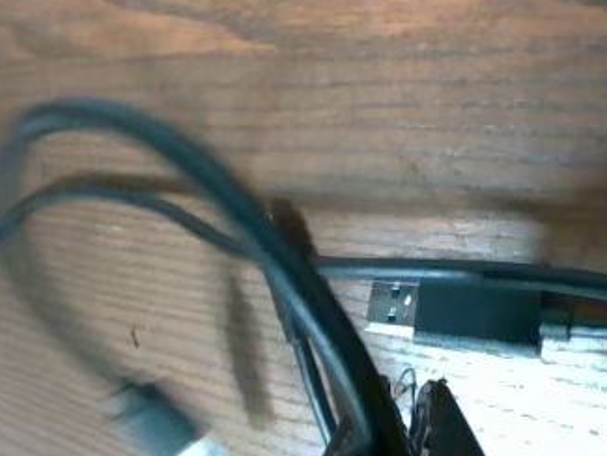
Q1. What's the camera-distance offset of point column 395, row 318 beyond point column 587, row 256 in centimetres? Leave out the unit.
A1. 3

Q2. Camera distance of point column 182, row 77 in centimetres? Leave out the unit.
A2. 18

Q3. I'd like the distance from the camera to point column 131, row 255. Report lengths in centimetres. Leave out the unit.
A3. 20

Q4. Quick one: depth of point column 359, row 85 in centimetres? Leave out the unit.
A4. 15

